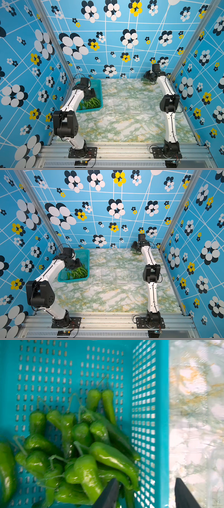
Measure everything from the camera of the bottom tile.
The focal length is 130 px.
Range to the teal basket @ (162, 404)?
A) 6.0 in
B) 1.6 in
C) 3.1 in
A
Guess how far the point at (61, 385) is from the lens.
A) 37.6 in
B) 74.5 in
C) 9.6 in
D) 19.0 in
C
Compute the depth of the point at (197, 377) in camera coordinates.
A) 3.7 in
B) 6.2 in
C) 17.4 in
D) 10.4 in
D
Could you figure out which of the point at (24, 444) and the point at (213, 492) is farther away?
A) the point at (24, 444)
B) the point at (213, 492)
B
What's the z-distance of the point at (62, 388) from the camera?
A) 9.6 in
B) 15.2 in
A
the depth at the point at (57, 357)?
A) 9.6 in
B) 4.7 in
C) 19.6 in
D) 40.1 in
A
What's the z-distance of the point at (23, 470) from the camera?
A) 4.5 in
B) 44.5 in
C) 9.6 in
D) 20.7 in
C
